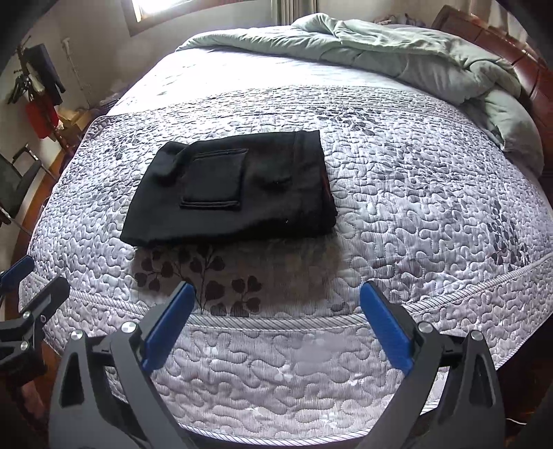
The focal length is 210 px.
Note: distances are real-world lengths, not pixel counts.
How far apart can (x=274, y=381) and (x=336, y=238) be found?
19.7cm

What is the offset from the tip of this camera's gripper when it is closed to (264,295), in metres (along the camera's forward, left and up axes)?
(0.118, 0.018, -0.045)

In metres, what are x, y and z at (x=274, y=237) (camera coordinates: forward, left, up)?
(0.260, 0.004, -0.012)

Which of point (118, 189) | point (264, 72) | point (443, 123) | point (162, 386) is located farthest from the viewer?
point (264, 72)

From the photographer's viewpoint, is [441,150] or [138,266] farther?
[441,150]

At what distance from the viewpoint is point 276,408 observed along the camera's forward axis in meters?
0.180

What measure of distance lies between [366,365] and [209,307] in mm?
205

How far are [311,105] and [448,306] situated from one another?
511 millimetres

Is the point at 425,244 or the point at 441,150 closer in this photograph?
the point at 425,244

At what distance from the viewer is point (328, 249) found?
26.9 centimetres

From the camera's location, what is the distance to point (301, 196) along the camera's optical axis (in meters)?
0.253

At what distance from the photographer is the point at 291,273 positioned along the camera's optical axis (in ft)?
0.846

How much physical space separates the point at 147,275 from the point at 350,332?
283 millimetres

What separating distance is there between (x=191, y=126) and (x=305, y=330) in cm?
48.8

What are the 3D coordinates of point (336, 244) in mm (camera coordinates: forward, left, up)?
(271, -77, -22)

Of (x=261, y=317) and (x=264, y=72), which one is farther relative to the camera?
(x=264, y=72)

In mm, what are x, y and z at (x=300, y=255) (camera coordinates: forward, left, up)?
(267, -29, -35)

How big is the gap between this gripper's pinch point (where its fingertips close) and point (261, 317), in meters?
0.128

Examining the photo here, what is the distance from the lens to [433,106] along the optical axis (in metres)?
0.456

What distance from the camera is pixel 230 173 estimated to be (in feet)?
0.916

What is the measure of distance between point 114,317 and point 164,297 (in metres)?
0.101

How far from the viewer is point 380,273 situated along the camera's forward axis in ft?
0.825

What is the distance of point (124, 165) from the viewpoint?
15.21 inches

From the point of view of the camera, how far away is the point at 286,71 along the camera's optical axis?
63.0 cm

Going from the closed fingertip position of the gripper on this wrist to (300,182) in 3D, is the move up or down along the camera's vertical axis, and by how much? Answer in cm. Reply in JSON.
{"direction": "up", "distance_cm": 9.2}

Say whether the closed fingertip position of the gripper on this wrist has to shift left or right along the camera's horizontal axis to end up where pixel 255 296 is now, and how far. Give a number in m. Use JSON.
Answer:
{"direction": "left", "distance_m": 0.028}

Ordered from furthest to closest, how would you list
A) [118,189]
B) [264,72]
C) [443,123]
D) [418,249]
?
[264,72]
[443,123]
[118,189]
[418,249]
